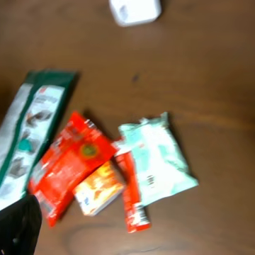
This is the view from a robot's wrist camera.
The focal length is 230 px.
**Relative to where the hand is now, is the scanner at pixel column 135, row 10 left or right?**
left

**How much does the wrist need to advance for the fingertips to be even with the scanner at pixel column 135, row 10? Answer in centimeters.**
42.7 centimeters

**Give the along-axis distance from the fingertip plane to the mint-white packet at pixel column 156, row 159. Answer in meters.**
0.225 meters

